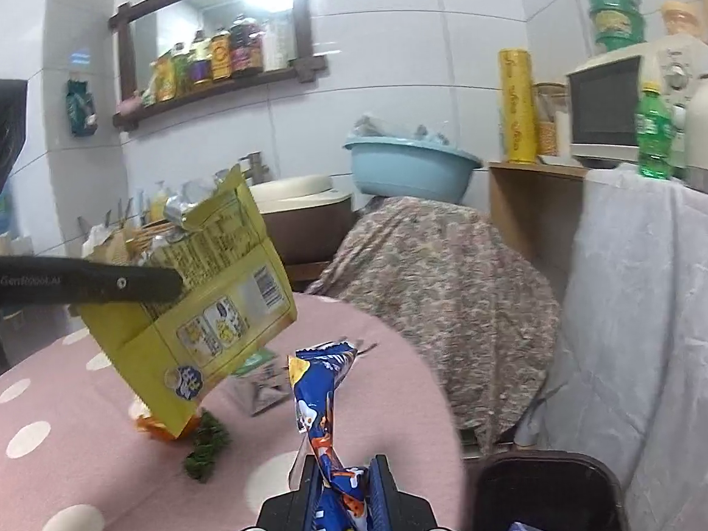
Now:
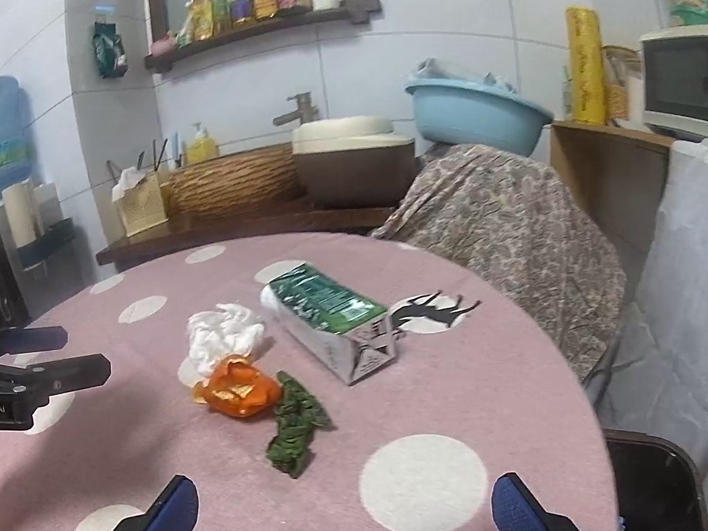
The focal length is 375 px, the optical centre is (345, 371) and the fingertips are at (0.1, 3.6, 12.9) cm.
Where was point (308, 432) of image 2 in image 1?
[215, 450]
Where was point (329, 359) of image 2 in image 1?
[238, 397]
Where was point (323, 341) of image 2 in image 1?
[231, 383]
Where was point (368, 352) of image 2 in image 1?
[266, 390]
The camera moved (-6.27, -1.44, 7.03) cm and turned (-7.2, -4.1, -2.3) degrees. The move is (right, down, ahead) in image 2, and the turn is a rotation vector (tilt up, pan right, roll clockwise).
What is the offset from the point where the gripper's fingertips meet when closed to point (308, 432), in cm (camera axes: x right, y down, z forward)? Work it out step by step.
In image 1: (215, 450)
Lens distortion: too large to triangulate
Estimated depth ≈ 22.6 cm
Right of the camera = (x − centre x) × depth ÷ focal length = (308 − 345) × 22.6 ÷ 375 = -2.2 cm
Down from the camera = (y − centre y) × depth ÷ focal length = (432 − 371) × 22.6 ÷ 375 = 3.7 cm
Offset = (right, down, depth) − fingertips = (-2.2, 3.7, 22.6) − (0.1, 3.6, 12.9) = (-2.3, 0.1, 9.7) cm
Between the fingers? no
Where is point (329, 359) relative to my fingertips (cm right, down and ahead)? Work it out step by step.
In image 1: (238, 397)
Lens distortion: too large to triangulate
Estimated depth ≈ 26.4 cm
Right of the camera = (x − centre x) × depth ÷ focal length = (329 − 345) × 26.4 ÷ 375 = -1.1 cm
Down from the camera = (y − centre y) × depth ÷ focal length = (359 − 371) × 26.4 ÷ 375 = -0.8 cm
Offset = (right, down, depth) − fingertips = (-1.1, -0.8, 26.4) − (0.1, 3.6, 12.9) = (-1.2, -4.4, 13.5) cm
Between the fingers? no
